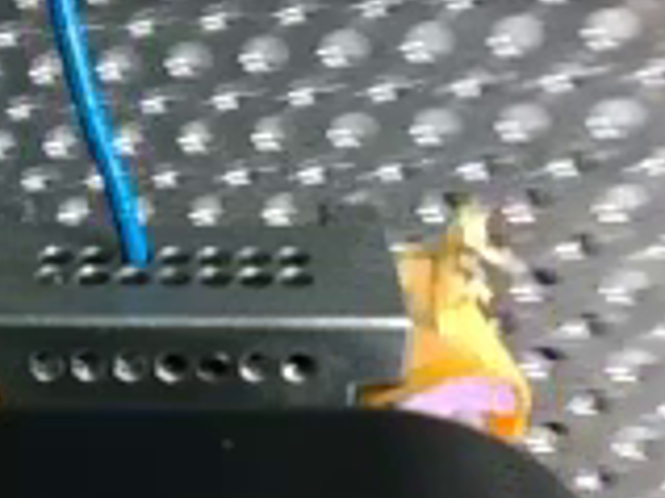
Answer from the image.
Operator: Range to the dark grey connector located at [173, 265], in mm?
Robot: approx. 121 mm
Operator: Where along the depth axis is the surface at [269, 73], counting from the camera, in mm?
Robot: approx. 309 mm
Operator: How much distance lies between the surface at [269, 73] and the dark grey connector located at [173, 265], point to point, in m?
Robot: approx. 0.19 m
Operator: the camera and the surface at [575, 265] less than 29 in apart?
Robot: yes
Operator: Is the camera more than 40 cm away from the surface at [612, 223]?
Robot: no
